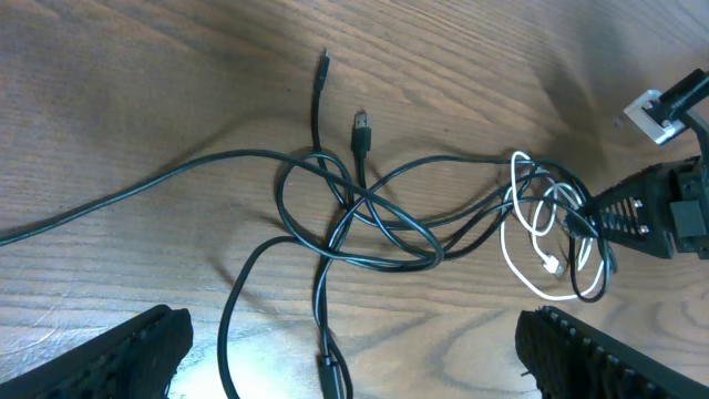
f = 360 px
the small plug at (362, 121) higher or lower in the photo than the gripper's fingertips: higher
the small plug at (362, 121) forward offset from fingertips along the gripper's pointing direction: 8.7 inches
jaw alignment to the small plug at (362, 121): 0.2 inches to the right / 0.0 inches up
